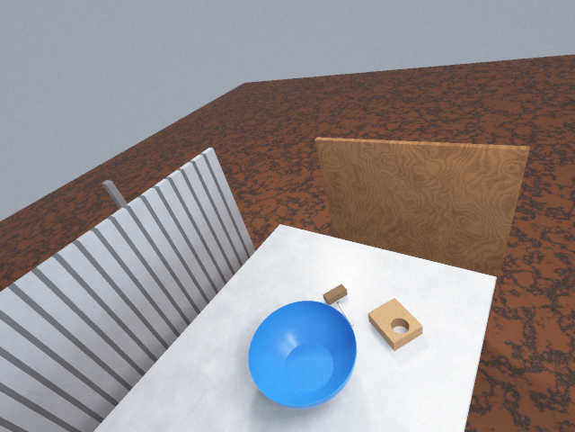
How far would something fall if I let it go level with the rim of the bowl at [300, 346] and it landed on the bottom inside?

7.5 cm.

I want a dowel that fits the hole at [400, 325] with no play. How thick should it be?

3.6 cm.

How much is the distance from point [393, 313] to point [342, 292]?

12.9 cm.

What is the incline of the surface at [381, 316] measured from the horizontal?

0°.

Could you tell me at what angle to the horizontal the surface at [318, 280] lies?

0°.

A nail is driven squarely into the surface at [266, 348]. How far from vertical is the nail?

52°.

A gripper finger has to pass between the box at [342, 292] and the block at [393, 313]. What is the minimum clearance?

8.7 cm.

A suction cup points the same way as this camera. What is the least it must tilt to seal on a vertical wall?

36°.

